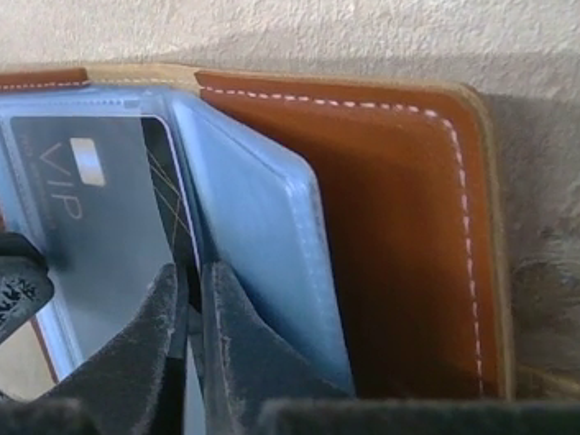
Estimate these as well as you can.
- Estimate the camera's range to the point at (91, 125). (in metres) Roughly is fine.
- Close to 0.15 m.
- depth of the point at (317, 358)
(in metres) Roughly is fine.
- About 0.12 m.
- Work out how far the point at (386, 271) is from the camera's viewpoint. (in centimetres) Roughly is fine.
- About 12 cm.
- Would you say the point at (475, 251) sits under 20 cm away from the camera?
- Yes.
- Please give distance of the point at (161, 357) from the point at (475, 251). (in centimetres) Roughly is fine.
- Around 5 cm, point to point.
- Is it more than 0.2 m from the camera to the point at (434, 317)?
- No.
